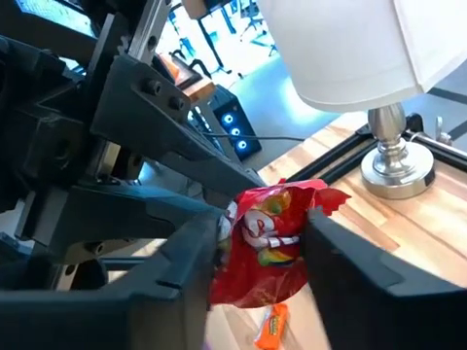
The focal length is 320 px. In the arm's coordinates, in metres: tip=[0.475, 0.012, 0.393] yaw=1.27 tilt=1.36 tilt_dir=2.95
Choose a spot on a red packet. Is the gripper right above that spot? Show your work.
Red packet: pixel (266, 233)
Going straight down, the gripper lands at: (266, 227)
Offset right in the image ≈ 0.002 m
Offset up in the image ≈ -0.009 m
Image right, in the arm's axes = (cos(yaw), sin(yaw)) = (cos(1.27), sin(1.27)) = (0.296, 0.955)
Image up, in the arm's axes = (-sin(yaw), cos(yaw)) = (-0.955, 0.296)
Move = offset right × image right + offset up × image up = 0.002 × (0.296, 0.955) + (-0.009) × (-0.955, 0.296) = (0.009, -0.001) m
New position = tip + move = (0.475, 0.012) + (0.009, -0.001) = (0.484, 0.011) m
Distance to move = √(0.009² + (-0.001)²) = 0.009 m
Lined up (within 0.02 m)? 0.009 < 0.02, so yes
